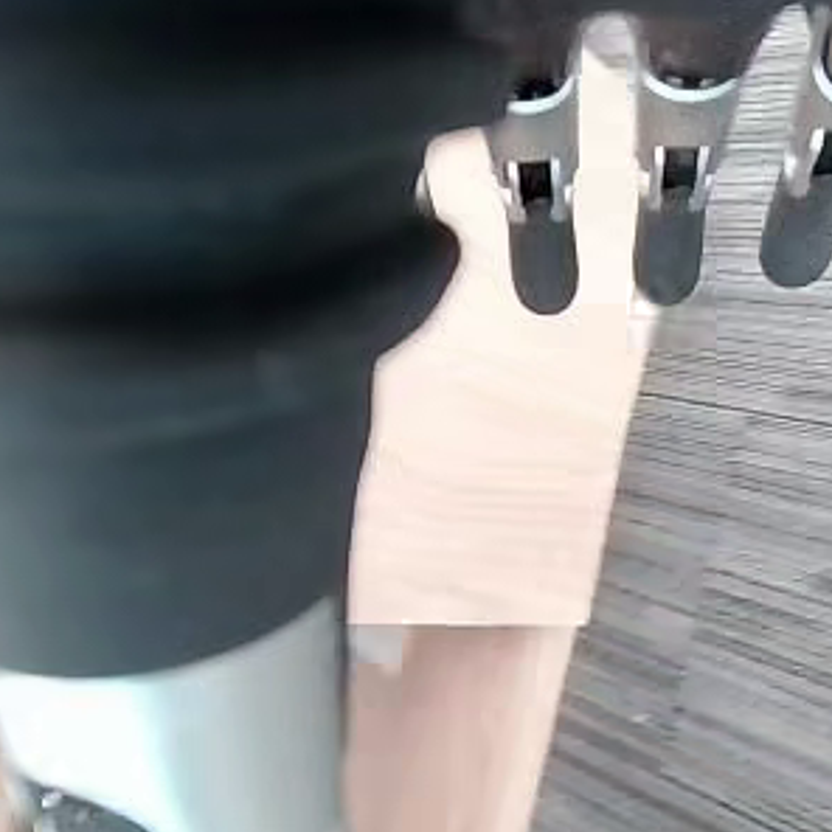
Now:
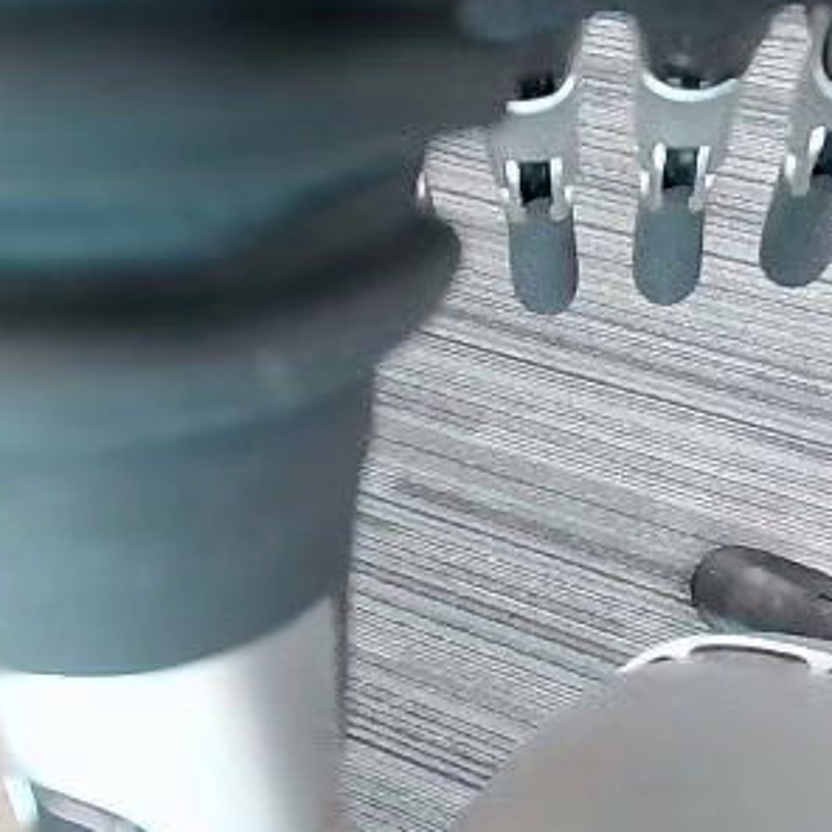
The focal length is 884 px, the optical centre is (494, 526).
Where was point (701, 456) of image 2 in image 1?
out of view
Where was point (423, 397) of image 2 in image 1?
[831, 494]
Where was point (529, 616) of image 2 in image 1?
out of view
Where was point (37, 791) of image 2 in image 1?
on the gripper
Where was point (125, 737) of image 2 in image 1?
on the gripper
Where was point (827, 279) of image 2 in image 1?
out of view
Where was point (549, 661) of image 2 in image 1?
out of view
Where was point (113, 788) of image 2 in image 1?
on the gripper
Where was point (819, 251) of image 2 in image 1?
on the gripper
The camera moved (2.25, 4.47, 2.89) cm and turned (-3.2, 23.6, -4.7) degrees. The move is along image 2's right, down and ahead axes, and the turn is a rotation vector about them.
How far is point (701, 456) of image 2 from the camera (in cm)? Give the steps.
In image 1: out of view, so can't triangulate
Depth: about 61.3 cm
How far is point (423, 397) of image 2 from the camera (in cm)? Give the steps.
In image 1: (831, 494)
Lens distortion: small
With the camera's turn undone = (831, 494) rotated by (3.2, -23.6, 4.7) degrees = (456, 459)
Disparity in y = 459 - 397 = 62 px
Pixels from centre = 459 - 526 = -67 px
Depth = (focal length * move down - pixels from centre * move ahead) / disparity = (884 * 4.47 - (-67) * 2.89) / 62 = (3951.48 - (-193.63)) / 62 = 4145.11 / 62 = 66.9 cm
